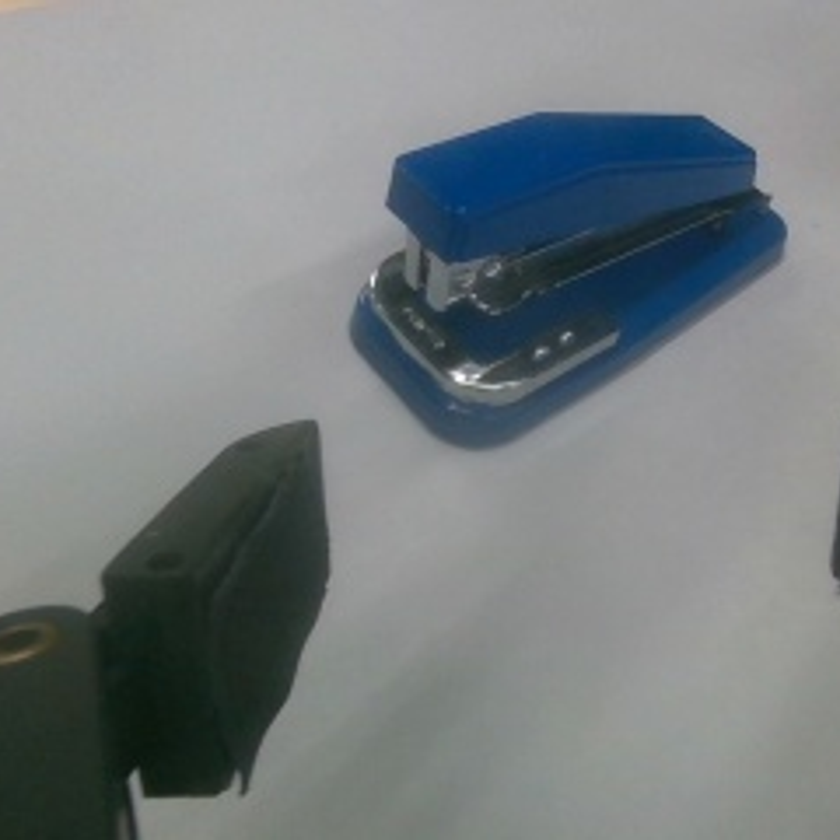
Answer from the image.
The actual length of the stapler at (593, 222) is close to 11.6 cm.
